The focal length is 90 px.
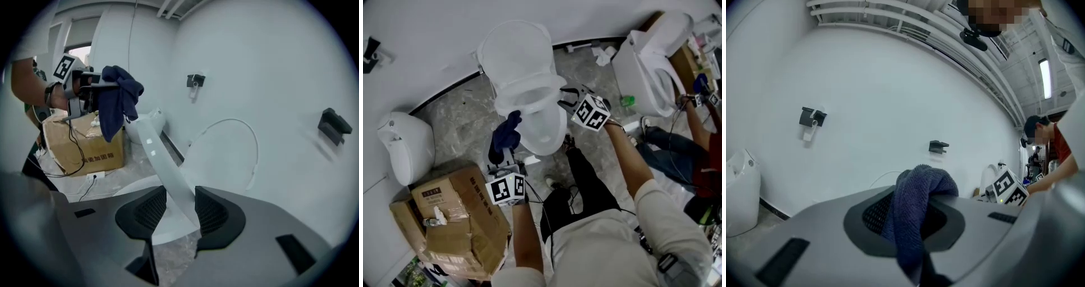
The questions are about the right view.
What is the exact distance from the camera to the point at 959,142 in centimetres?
103.9

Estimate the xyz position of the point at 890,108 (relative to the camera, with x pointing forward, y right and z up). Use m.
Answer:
(0.786, -0.130, 0.301)

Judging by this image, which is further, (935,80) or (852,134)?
(935,80)

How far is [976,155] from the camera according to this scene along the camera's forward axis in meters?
1.16

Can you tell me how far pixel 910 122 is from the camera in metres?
0.84

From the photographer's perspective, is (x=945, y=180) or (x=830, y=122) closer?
(x=945, y=180)

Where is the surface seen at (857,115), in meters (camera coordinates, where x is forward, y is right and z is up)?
(0.685, -0.385, 0.225)

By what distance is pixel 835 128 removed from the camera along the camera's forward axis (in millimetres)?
618

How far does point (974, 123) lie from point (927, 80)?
917mm

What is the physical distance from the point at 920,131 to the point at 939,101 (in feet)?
1.52

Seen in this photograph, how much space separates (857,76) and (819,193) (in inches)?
41.82

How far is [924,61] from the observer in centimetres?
101.4

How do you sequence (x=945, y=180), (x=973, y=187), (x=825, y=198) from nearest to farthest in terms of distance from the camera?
(x=945, y=180)
(x=825, y=198)
(x=973, y=187)

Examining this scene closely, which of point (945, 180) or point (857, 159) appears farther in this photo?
point (857, 159)

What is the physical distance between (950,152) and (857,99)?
103.4cm

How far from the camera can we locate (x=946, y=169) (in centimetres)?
93.4

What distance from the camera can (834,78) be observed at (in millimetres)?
626

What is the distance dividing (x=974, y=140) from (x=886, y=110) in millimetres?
1234

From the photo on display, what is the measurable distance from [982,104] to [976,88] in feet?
1.16

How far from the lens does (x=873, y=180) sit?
68.2 centimetres

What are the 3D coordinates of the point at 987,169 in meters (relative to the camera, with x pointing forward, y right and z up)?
(0.779, 0.844, -0.272)

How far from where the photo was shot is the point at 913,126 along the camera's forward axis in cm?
84.4

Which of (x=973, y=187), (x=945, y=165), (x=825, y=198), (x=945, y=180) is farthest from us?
(x=973, y=187)
